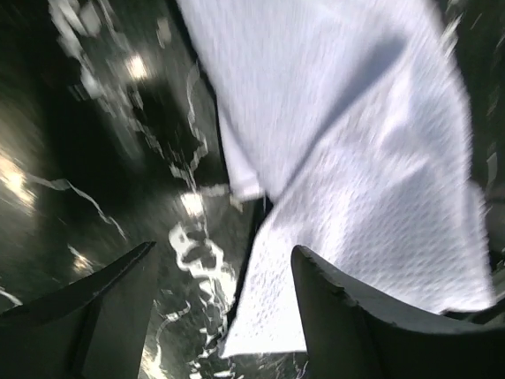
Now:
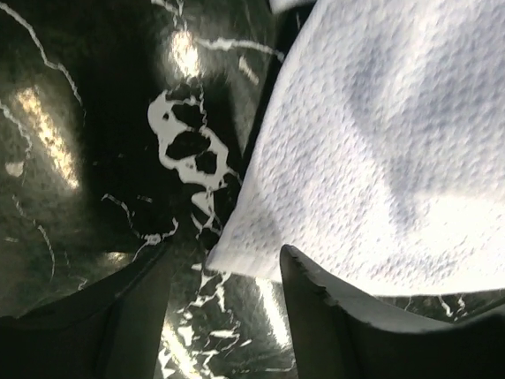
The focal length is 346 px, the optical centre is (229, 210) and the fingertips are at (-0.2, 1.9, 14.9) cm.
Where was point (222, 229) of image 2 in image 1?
[220, 302]
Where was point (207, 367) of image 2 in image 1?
out of view
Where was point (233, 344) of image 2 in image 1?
out of view
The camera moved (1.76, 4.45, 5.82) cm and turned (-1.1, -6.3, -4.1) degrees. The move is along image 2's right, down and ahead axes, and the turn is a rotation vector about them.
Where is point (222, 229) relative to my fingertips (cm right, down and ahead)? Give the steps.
Same point in image 1: (220, 302)
Lens distortion: small
Without the rotation = (220, 302) rotated by (1.1, 6.3, 4.1) degrees = (252, 296)
Parallax in y = 296 − 229 = 67 px
Pixels from centre = 296 − 210 = 86 px
Depth = (focal length × move down − pixels from centre × move ahead) ÷ parallax = (346 × 4.45 − 86 × 5.82) ÷ 67 = (1539.7 − 500.52) ÷ 67 = 1039.18 ÷ 67 = 15.5 cm
Right of the camera = (x − centre x) × depth ÷ focal length = (222 − 229) × 15.5 ÷ 346 = -0.3 cm
Down from the camera = (y − centre y) × depth ÷ focal length = (229 − 210) × 15.5 ÷ 346 = 0.9 cm
From the fingertips = (right, down, depth) − fingertips = (-0.3, 0.9, 15.5) − (-0.2, 1.9, 14.9) = (-0.1, -1.0, 0.6) cm
Would the fingertips close on that exact spot? maybe
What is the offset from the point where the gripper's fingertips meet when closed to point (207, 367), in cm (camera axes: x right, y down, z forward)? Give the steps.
Same point in image 1: out of view, so can't triangulate
Depth ≈ 19.4 cm
Right of the camera = (x − centre x) × depth ÷ focal length = (207 − 229) × 19.4 ÷ 346 = -1.2 cm
Down from the camera = (y − centre y) × depth ÷ focal length = (367 − 210) × 19.4 ÷ 346 = 8.8 cm
From the fingertips = (right, down, depth) − fingertips = (-1.2, 8.8, 19.4) − (-0.2, 1.9, 14.9) = (-1.0, 6.9, 4.5) cm
Would the fingertips close on that exact spot? no
